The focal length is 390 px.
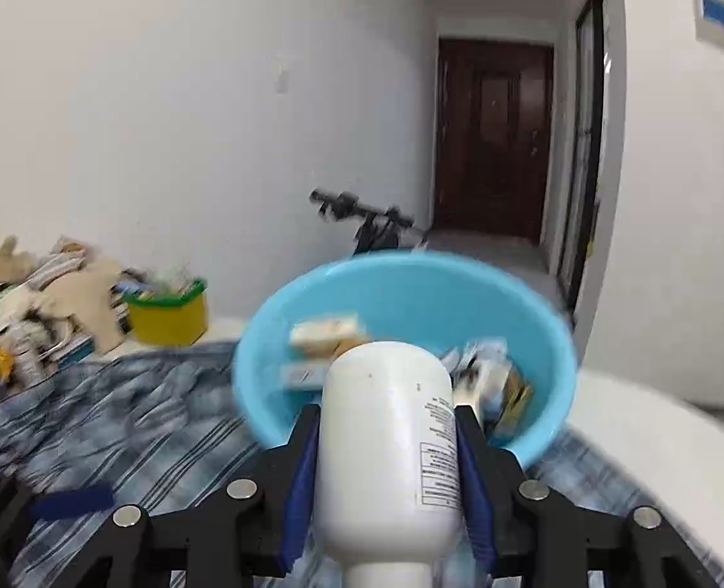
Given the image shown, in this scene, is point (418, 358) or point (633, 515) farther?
point (418, 358)

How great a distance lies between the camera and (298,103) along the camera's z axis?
1449 mm

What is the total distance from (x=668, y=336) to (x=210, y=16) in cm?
206.7

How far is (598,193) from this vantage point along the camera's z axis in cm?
211.2

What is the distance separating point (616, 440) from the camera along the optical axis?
379 mm

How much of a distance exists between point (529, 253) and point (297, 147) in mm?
2908

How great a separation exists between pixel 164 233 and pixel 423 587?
1.056 m

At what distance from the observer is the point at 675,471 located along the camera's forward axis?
310mm

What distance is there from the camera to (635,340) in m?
1.380

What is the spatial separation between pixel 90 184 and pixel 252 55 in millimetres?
729

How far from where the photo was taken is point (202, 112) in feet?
3.224

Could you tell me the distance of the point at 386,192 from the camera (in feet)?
8.775

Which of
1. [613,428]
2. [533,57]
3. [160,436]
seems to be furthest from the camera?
[533,57]

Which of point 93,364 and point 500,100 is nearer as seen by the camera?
point 93,364

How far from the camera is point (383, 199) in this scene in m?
2.635

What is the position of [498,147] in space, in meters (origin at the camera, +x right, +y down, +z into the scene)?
(1.397, -1.536, 3.720)

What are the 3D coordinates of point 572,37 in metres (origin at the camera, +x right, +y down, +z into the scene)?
(1.661, -2.123, 2.348)

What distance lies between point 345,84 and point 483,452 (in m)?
2.030

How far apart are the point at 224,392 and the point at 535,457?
384 mm

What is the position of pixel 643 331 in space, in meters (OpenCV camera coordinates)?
(1.187, 0.144, 1.352)

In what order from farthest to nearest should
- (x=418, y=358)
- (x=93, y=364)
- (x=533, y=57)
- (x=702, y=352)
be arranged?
1. (x=533, y=57)
2. (x=702, y=352)
3. (x=93, y=364)
4. (x=418, y=358)

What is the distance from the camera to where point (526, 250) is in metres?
3.769
